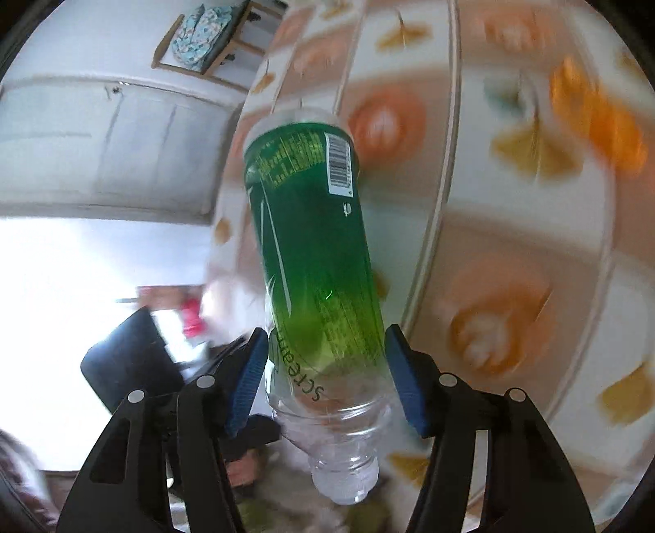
Please tell me the depth of the spot at (161, 94) as seen from the camera.
a. 51.8 centimeters b. 103.4 centimeters
-> b.
What distance is the bottle seen at (311, 246) from the camera at?
a. 1.3 centimeters b. 5.1 centimeters c. 10.1 centimeters d. 2.5 centimeters
-> c.
If you measured from the camera, would the spot at (126, 381) or the spot at (166, 331) be closer?
a. the spot at (126, 381) b. the spot at (166, 331)
-> a.
Which is farther from the spot the photo was taken from, the spot at (341, 168) or the spot at (181, 329)?
a. the spot at (181, 329) b. the spot at (341, 168)
-> a.
